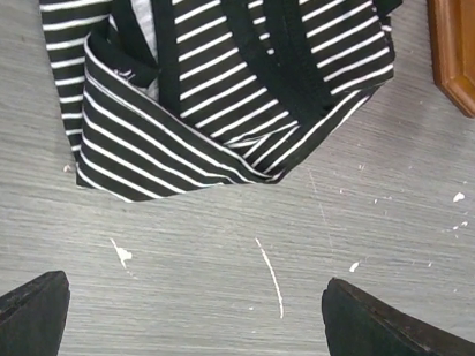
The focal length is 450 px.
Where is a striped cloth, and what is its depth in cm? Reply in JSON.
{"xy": [206, 69], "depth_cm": 25.9}
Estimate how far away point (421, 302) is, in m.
0.41
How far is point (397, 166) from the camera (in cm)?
34.4
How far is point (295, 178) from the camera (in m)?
0.32
